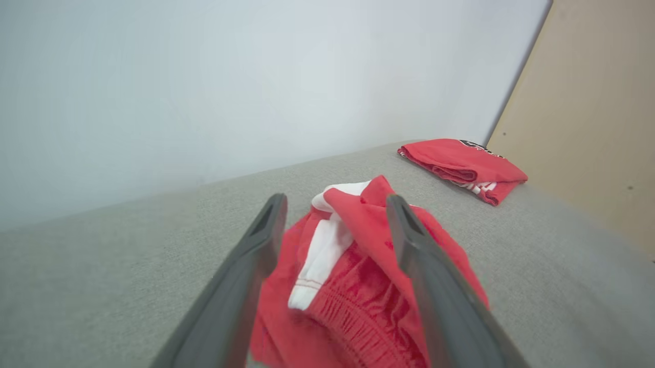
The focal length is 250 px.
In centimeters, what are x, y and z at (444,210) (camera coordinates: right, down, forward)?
(16.9, 2.4, 36.2)

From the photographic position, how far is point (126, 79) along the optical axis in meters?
0.35

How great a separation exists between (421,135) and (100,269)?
2.949ft

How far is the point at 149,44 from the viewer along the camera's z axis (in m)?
0.35

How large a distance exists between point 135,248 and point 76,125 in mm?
280

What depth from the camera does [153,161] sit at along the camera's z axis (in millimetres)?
430

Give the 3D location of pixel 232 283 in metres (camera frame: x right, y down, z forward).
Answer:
(-0.026, 0.025, 0.067)

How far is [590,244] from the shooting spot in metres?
0.36

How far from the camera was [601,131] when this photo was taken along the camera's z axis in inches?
35.40

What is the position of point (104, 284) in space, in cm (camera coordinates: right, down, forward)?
(-17.0, 6.9, 17.9)

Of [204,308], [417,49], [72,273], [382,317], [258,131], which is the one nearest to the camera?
[204,308]

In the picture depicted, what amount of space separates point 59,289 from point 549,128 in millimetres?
1460

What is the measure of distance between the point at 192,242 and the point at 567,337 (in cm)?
36.8

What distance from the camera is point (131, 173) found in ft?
1.37

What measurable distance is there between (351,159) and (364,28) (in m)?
0.31

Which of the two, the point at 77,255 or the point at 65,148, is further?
the point at 65,148

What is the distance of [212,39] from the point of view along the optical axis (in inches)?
15.41

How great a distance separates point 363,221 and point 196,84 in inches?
15.82

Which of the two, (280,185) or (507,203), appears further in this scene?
(507,203)

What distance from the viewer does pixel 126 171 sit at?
16.24 inches

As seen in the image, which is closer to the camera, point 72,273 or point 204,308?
point 204,308

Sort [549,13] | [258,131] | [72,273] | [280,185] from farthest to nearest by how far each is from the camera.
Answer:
[549,13], [258,131], [280,185], [72,273]

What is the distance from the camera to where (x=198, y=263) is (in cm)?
21.1
